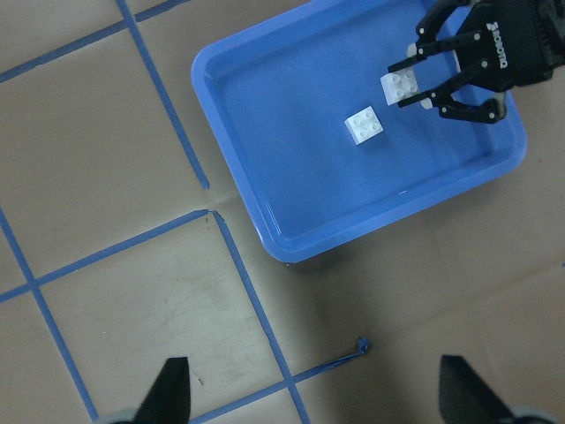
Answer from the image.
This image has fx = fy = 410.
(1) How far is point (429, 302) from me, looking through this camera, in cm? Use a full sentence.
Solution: The distance from the camera to point (429, 302) is 51.5 cm.
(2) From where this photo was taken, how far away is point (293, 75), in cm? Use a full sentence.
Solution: Point (293, 75) has a depth from the camera of 49.3 cm.
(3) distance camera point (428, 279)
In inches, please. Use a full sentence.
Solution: Measured from the camera, point (428, 279) is 20.2 in away.
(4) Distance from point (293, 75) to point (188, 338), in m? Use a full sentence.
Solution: From point (188, 338) to point (293, 75) it is 0.347 m.
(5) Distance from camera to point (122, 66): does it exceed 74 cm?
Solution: no
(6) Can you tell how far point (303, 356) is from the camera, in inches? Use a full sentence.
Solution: The depth of point (303, 356) is 20.2 in.
